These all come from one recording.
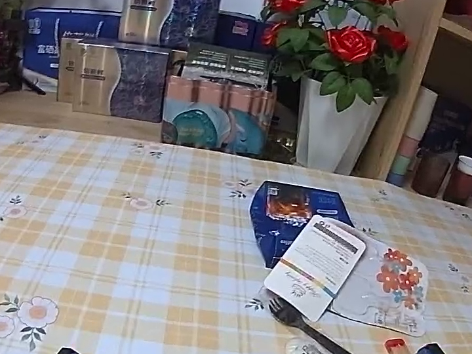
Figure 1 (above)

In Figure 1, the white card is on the right.
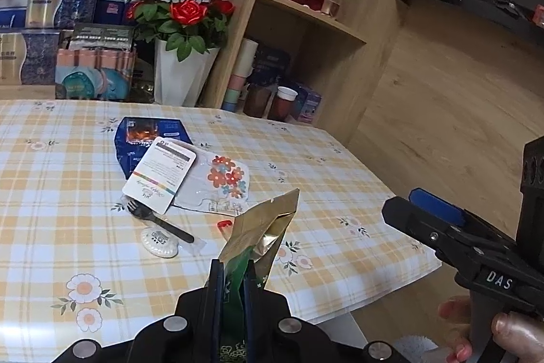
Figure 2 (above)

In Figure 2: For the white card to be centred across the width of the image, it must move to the right.
